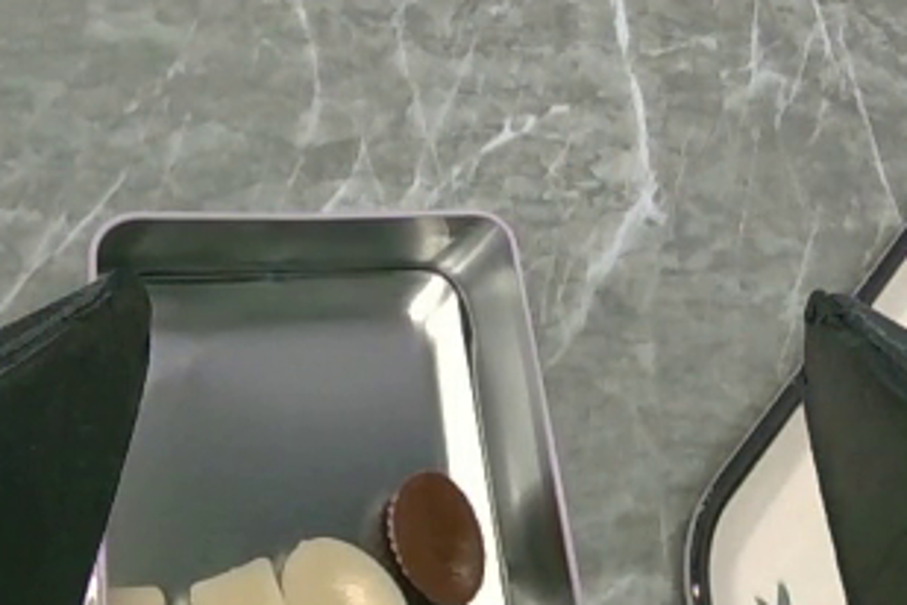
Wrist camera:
The chocolate at [438, 547] width?

Roughly 2.5 cm.

Could you estimate how far the chocolate at [438, 547] is from the camera?

Roughly 31.3 cm.

Give an estimate of the overall length of the chocolate at [438, 547].

Roughly 3.6 cm.

